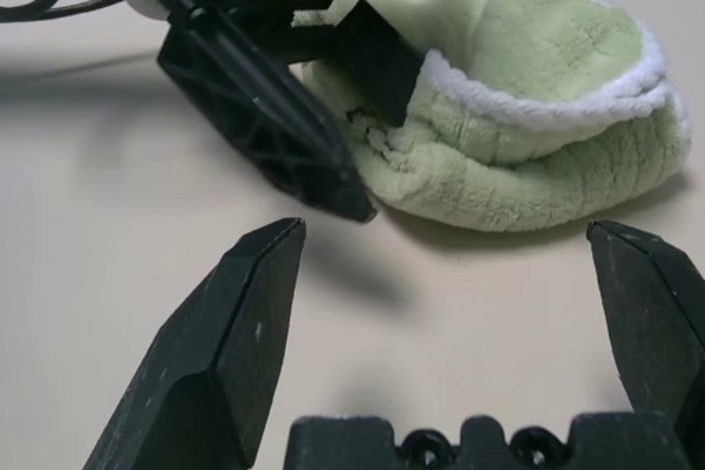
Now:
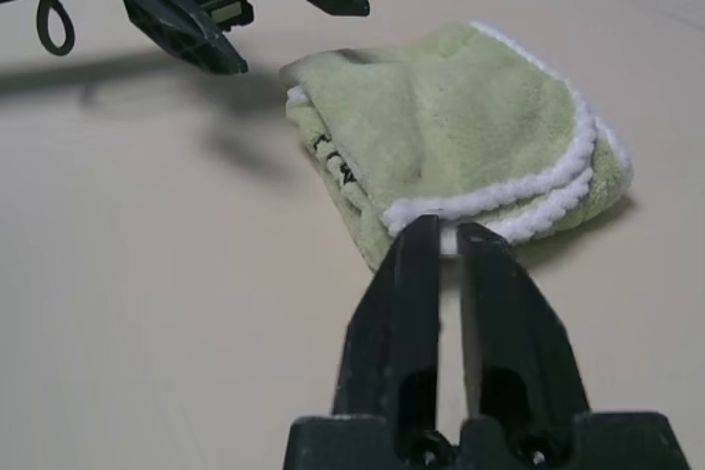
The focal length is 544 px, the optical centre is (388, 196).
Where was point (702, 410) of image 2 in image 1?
out of view
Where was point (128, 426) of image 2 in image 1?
hidden
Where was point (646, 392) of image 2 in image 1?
hidden
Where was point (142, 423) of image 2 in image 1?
hidden
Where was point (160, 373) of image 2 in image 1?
hidden
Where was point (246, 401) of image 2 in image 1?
hidden
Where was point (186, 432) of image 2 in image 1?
hidden
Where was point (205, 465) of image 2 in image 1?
out of view
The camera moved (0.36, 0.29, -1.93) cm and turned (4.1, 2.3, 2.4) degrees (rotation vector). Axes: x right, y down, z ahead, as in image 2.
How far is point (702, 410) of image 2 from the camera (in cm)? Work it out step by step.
In image 1: out of view, so can't triangulate
Depth by eye ≈ 16.6 cm
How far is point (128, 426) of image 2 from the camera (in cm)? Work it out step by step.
In image 1: hidden, so can't triangulate
Depth by eye ≈ 15.6 cm
